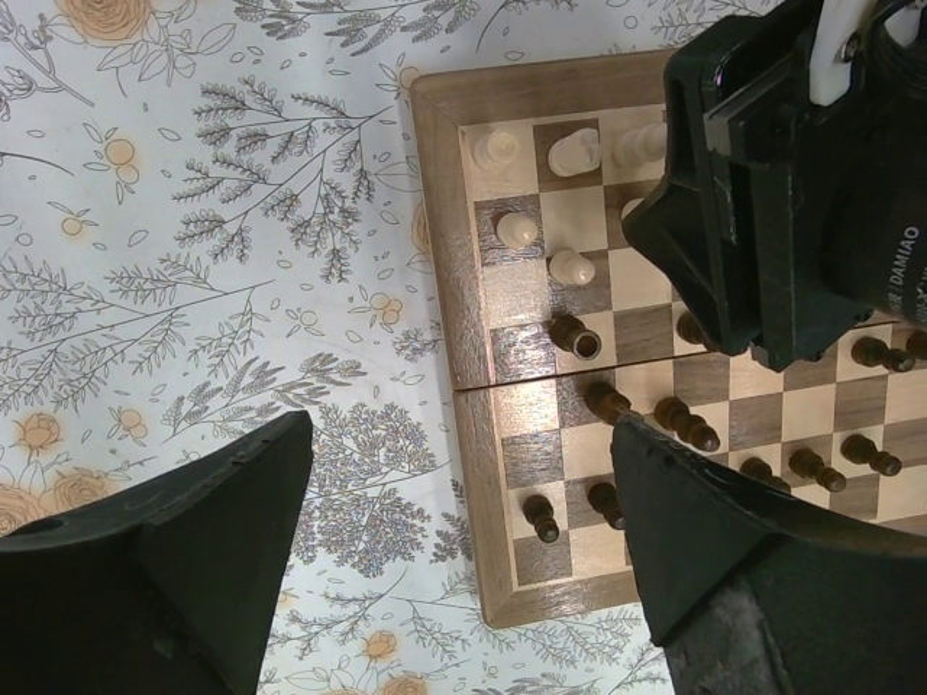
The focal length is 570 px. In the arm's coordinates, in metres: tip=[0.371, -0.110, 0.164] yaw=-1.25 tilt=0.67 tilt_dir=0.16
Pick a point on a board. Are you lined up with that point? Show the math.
Board: pixel (529, 435)
Where the gripper would land if lowered straight down: (424, 330)
Gap right in the image ≈ 0.052 m
Gap up in the image ≈ -0.050 m
Image right, in the arm's axes = (cos(yaw), sin(yaw)) = (cos(-1.25), sin(-1.25)) = (0.315, -0.949)
Image up, in the arm's axes = (-sin(yaw), cos(yaw)) = (0.949, 0.315)
Move = gap right × image right + gap up × image up = 0.052 × (0.315, -0.949) + (-0.050) × (0.949, 0.315) = (-0.031, -0.065) m
Target = tip + move = (0.371, -0.110) + (-0.031, -0.065) = (0.340, -0.175) m
Length of the move = √((-0.031)² + (-0.065)²) = 0.072 m
Lined up (within 0.02 m)? 0.072 ≥ 0.02, so no
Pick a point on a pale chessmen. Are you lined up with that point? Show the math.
Pale chessmen: pixel (574, 155)
Where the gripper would land if lowered straight down: (424, 330)
Gap right in the image ≈ 0.060 m
Gap up in the image ≈ 0.083 m
Image right, in the arm's axes = (cos(yaw), sin(yaw)) = (cos(-1.25), sin(-1.25)) = (0.315, -0.949)
Image up, in the arm's axes = (-sin(yaw), cos(yaw)) = (0.949, 0.315)
Move = gap right × image right + gap up × image up = 0.060 × (0.315, -0.949) + 0.083 × (0.949, 0.315) = (0.098, -0.031) m
Target = tip + move = (0.371, -0.110) + (0.098, -0.031) = (0.469, -0.141) m
Length of the move = √(0.098² + (-0.031)²) = 0.103 m
Lined up (within 0.02 m)? 0.103 ≥ 0.02, so no
